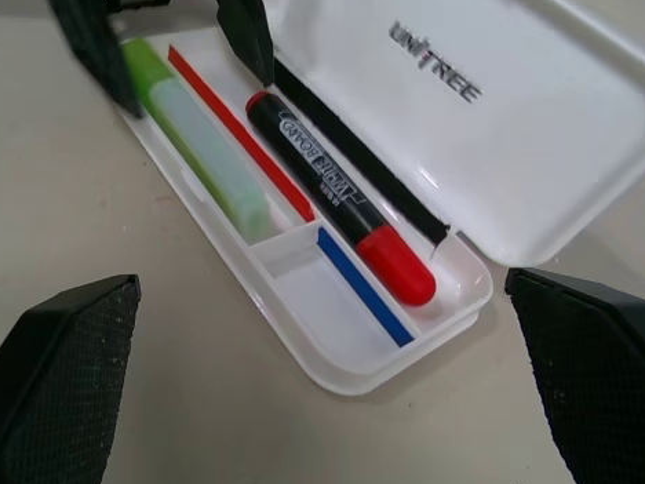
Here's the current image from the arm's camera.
Question: Which of the lime-green marker at (192,130) and pixel (98,378) is at the front, depth-wise?
Answer: Looks like pixel (98,378).

Question: Depth to the red marker at (343,197), please. No need to be exact.
Answer: Somewhere near 0.24 metres.

Question: What's the camera depth reading for pixel (547,115)? No need to be exact.
Answer: Approximately 0.24 metres.

Question: What's the camera depth reading for pixel (181,95)? No need to be exact.
Answer: Roughly 0.26 metres.

Question: Check: pixel (174,101) nearer than 0.17 metres to camera?
Answer: No

Question: Please report the distance between the lens and pixel (396,273). No need to be exact.
Answer: 0.23 metres or so.

